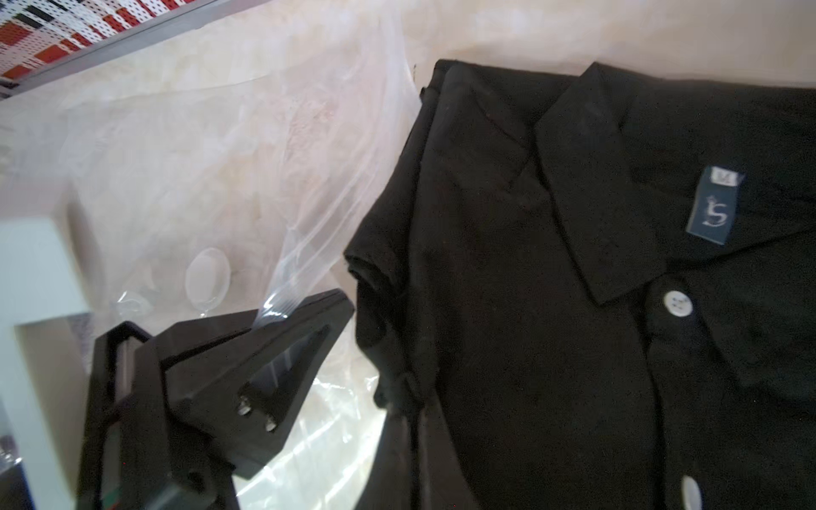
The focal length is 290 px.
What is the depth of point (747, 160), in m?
0.135
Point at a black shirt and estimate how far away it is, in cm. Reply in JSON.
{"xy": [522, 253], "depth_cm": 14.9}
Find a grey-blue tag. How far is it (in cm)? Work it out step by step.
Pixel: (715, 199)
Edges: (706, 239), (725, 169)
Span in the image = √((725 − 706)² + (239 − 169)²) = 73 px
Actual span ≈ 3.4 cm
Depth = focal length × actual span / span in the image = 290 × 3.4 / 73 = 13.5 cm
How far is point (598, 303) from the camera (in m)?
0.134
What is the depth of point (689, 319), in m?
0.125
